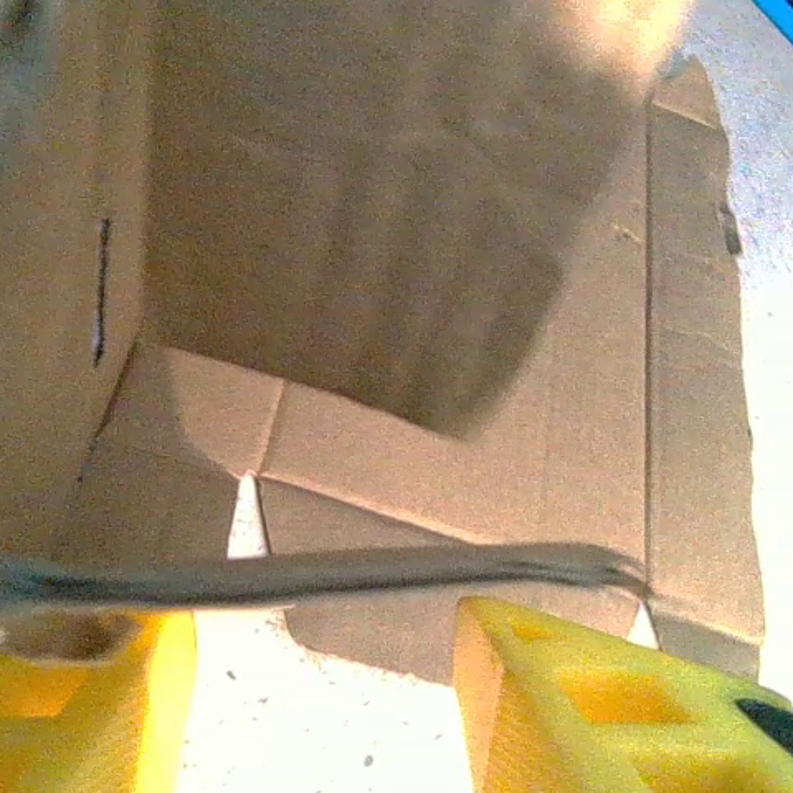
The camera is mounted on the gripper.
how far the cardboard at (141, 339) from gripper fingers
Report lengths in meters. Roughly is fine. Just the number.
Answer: 0.14
